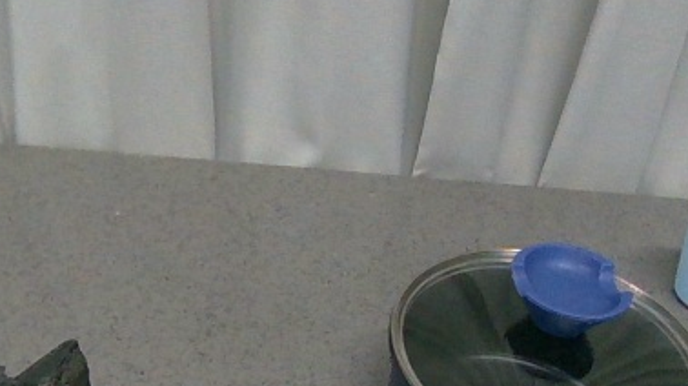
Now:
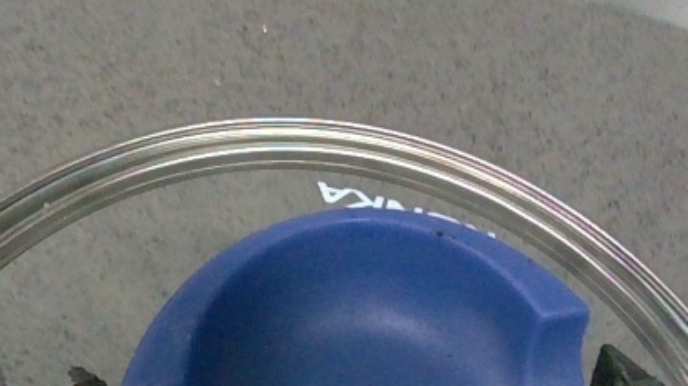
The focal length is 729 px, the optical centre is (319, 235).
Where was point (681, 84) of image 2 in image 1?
[357, 200]
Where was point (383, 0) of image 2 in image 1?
[185, 188]
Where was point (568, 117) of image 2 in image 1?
[292, 226]
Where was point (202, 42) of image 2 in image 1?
[82, 225]
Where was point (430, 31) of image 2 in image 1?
[213, 199]
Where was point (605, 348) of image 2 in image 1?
on the gripper
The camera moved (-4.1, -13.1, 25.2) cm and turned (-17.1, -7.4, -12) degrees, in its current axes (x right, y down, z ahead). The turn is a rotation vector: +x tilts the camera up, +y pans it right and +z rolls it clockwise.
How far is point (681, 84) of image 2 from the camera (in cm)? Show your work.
In image 1: (357, 200)
Lens distortion: small
Corrected for the turn = (357, 200) rotated by (17.1, 7.4, 12) degrees = (489, -9)
Disparity in x = 489 - 681 = -192 px
Pixels from centre = 489 - 319 = 170 px
Depth = (focal length * move right - pixels from centre * move ahead) / disparity = (729 * (-4.1) - 170 * 25.2) / (-192) = (-2988.9 - 4284) / (-192) = -7272.9 / (-192) = 37.9 cm
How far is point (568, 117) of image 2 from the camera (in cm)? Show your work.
In image 1: (292, 226)
Lens distortion: small
Corrected for the turn = (292, 226) rotated by (17.1, 7.4, 12) degrees = (414, 6)
Disparity in x = 414 - 568 = -154 px
Pixels from centre = 414 - 319 = 95 px
Depth = (focal length * move right - pixels from centre * move ahead) / disparity = (729 * (-4.1) - 95 * 25.2) / (-154) = (-2988.9 - 2394) / (-154) = -5382.9 / (-154) = 35.0 cm
